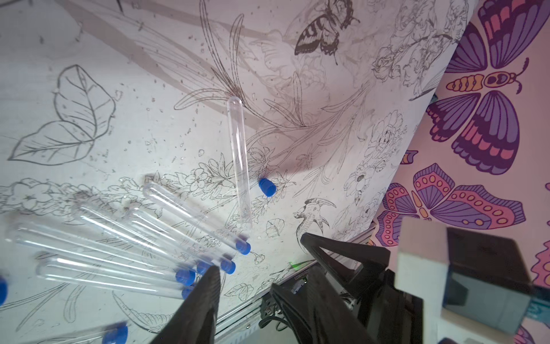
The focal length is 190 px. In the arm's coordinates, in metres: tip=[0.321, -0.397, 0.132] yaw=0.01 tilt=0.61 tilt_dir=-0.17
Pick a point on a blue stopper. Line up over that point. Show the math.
Blue stopper: at (268, 188)
Spot straight below the gripper: (191, 165)
Error right in the picture ≈ 0.072 m
Error up in the picture ≈ -0.044 m
Picture right, in the arm's axes = (cos(yaw), sin(yaw)) = (cos(0.01), sin(0.01)) = (1.000, 0.010)
Picture up, in the arm's axes = (-sin(yaw), cos(yaw)) = (-0.010, 1.000)
Move = error right · picture right + error up · picture up = 0.072 · (1.000, 0.010) + (-0.044) · (-0.010, 1.000) = (0.072, -0.043) m
Target = tip + move = (0.321, -0.397) + (0.072, -0.043) = (0.393, -0.440) m
Distance to move = √(0.072² + (-0.043)²) = 0.084 m
Already lined up (within 0.02 m)? 0.084 ≥ 0.02, so no
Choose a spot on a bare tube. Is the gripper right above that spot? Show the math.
Bare tube: at (235, 118)
Spot straight below the gripper: (191, 165)
Error right in the picture ≈ 0.047 m
Error up in the picture ≈ 0.033 m
Picture right, in the arm's axes = (cos(yaw), sin(yaw)) = (cos(0.01), sin(0.01)) = (1.000, 0.010)
Picture up, in the arm's axes = (-sin(yaw), cos(yaw)) = (-0.010, 1.000)
Move = error right · picture right + error up · picture up = 0.047 · (1.000, 0.010) + 0.033 · (-0.010, 1.000) = (0.047, 0.033) m
Target = tip + move = (0.321, -0.397) + (0.047, 0.033) = (0.368, -0.364) m
Distance to move = √(0.047² + 0.033²) = 0.057 m
Lined up (within 0.02 m)? 0.057 ≥ 0.02, so no
